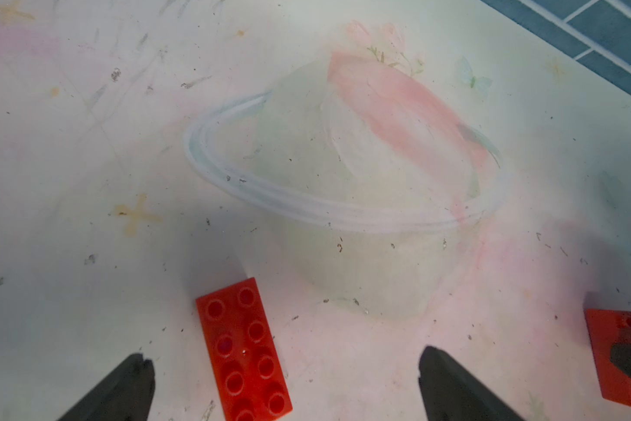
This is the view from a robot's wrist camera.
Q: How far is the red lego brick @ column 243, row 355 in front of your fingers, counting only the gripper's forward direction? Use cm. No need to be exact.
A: 3 cm.
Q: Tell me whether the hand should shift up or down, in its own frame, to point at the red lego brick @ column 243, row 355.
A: Down.
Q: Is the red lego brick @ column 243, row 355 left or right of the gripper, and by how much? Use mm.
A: Left: 21 mm.
